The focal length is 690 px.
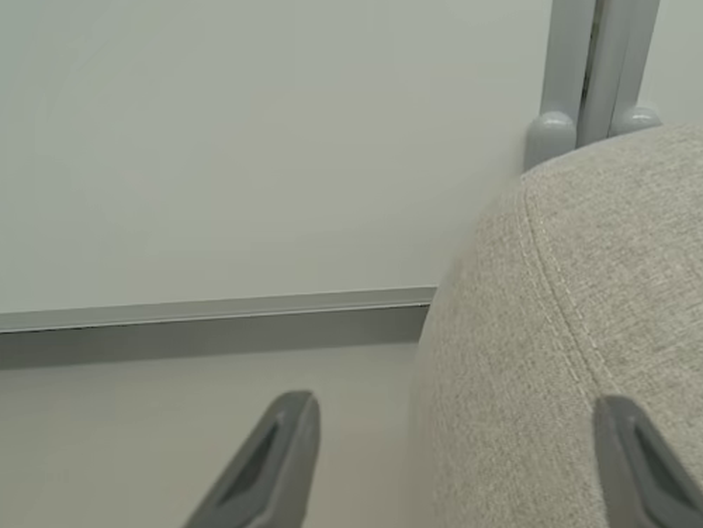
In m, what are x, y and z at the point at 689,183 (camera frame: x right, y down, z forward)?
(0.111, -0.027, 0.224)

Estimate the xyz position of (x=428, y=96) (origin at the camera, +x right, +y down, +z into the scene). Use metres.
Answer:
(0.060, -0.123, 0.549)

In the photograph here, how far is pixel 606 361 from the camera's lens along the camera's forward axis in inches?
7.01

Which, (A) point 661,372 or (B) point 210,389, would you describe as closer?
(A) point 661,372

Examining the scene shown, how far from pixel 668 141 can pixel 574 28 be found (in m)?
0.30

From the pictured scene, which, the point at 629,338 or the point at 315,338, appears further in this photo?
the point at 315,338

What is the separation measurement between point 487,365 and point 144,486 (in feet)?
1.46

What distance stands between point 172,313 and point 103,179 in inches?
5.11

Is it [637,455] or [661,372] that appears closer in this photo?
[637,455]

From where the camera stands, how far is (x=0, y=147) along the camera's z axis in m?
0.57

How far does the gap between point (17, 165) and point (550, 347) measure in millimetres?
498

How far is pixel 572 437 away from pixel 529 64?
0.42m

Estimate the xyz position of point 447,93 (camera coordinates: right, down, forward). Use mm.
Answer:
(74, -125, 548)

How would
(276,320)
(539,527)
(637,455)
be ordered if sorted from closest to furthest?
1. (637,455)
2. (539,527)
3. (276,320)

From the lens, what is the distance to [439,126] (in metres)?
0.56

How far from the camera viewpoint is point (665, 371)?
164 mm

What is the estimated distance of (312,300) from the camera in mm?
644

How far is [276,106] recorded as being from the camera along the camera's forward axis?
1.815 feet

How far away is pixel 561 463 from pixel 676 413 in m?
0.03

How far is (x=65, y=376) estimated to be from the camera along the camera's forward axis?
2.301 ft

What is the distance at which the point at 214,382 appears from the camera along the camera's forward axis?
681 mm

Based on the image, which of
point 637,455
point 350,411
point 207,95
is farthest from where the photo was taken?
point 350,411

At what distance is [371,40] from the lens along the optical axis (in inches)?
20.88
